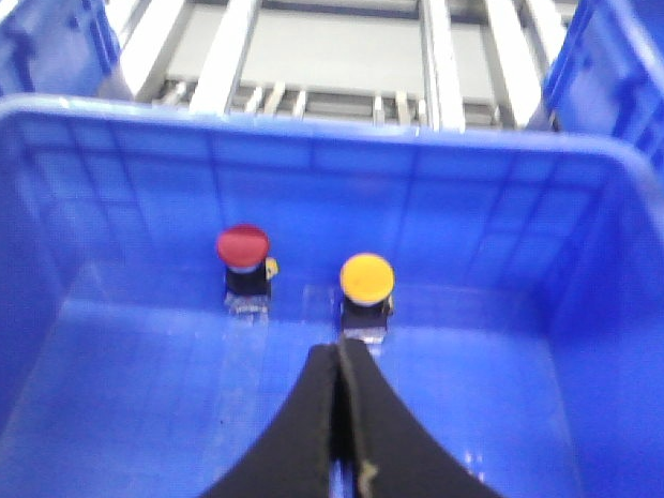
Which one is closer up, the spot at [380, 396] or the spot at [574, 235]?
the spot at [380, 396]
What depth does the camera see the spot at [77, 272] at? Measure in centimetres.
about 44.0 cm
Which is at less depth: the spot at [23, 481] or the spot at [186, 234]?
the spot at [23, 481]
What's the distance from my viewpoint to the spot at [564, 44]? Measure in centimetres.
about 55.5 cm
The spot at [471, 314] is how far from the camera? Measure in centimetres.
about 43.4 cm
